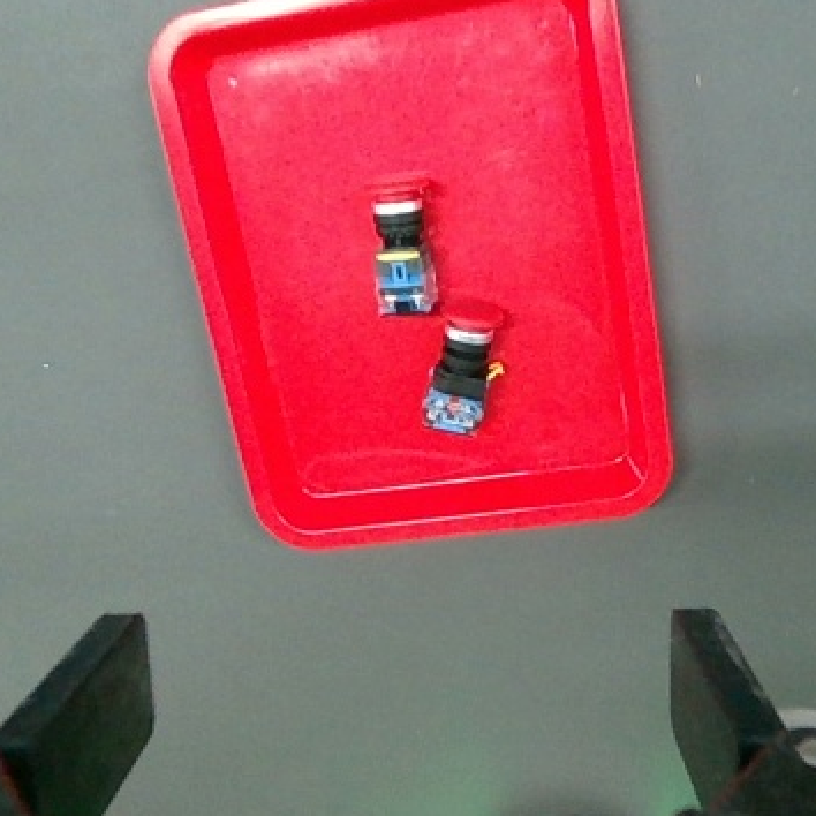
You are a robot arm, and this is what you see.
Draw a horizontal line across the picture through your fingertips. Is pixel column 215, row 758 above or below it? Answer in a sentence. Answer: Pixel column 215, row 758 appears below the fingertips in the picture.
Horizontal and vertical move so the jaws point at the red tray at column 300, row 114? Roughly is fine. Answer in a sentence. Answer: To line the gripper up with the red tray at column 300, row 114, it should move 91 millimeters left and 159 millimeters up.
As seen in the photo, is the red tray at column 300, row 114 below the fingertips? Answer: No.
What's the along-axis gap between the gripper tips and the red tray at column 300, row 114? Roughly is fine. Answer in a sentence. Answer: Only counting the approach direction, the red tray at column 300, row 114 is forward of the fingertip plane by 382 millimeters.
